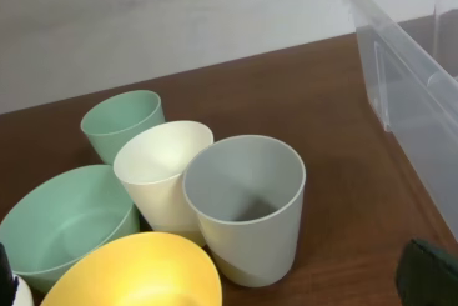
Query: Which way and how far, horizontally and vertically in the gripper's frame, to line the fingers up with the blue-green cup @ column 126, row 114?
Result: left 8.4cm, down 10.3cm
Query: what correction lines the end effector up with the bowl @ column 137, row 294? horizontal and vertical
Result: left 5.1cm, down 16.8cm
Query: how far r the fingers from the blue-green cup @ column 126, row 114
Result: about 32.7cm
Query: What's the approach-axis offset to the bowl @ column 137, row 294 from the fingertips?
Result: about 13.5cm
